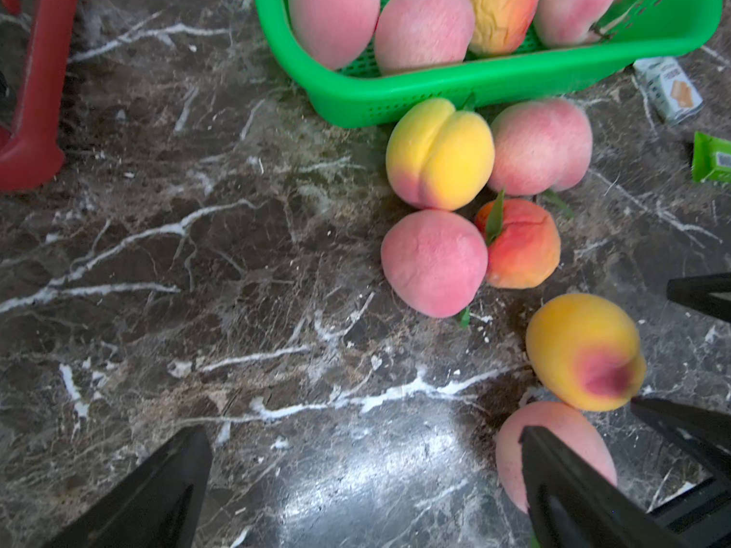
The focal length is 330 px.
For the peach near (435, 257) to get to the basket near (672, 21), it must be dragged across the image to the right.
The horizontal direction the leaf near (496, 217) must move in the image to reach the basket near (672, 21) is right.
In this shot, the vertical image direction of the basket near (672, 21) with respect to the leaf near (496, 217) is up.
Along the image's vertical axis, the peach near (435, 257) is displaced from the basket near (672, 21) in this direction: down.
